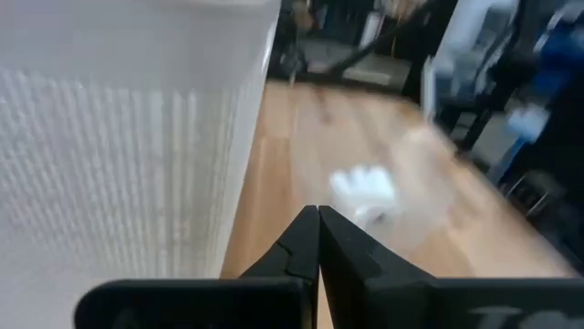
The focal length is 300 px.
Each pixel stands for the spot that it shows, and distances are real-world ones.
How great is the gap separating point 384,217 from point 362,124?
0.259 meters

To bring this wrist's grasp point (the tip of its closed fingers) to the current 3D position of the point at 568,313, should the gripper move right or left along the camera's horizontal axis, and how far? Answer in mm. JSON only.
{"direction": "right", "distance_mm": 24}

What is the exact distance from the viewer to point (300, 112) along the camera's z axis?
55.6 centimetres

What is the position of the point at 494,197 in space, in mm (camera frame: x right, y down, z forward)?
(303, 47, 445)

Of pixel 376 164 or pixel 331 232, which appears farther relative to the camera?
pixel 376 164

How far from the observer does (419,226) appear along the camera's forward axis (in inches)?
14.06

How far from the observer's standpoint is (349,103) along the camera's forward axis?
65.6 cm

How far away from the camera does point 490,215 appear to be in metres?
0.405

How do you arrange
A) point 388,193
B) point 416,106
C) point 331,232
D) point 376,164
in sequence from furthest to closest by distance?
point 416,106 → point 376,164 → point 388,193 → point 331,232

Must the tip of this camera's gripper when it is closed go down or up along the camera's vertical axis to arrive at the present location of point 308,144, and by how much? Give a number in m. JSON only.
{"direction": "up", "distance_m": 0.054}

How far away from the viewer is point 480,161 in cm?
53.4

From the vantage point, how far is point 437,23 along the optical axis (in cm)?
68.4

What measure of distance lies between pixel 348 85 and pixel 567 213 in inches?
20.58

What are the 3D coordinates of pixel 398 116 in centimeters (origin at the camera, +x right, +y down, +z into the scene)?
(23.1, -11.2, 65.5)

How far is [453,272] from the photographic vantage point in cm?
30.6

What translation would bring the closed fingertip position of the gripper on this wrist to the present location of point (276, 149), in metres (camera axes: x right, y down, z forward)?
(-0.036, -0.045, 0.323)

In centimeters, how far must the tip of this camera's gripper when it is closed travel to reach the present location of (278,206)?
22.8

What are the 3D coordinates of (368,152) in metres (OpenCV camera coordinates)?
(0.121, -0.025, 0.485)

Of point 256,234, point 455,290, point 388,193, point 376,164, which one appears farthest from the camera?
point 376,164

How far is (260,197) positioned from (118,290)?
1.013ft

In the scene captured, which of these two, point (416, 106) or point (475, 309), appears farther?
point (416, 106)

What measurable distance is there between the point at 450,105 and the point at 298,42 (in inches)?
17.56

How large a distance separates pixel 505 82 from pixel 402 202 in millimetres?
655

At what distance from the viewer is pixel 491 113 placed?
0.826m

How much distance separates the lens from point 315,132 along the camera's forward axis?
1.649 feet

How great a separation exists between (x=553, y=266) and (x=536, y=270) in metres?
0.031

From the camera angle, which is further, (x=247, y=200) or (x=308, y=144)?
(x=308, y=144)
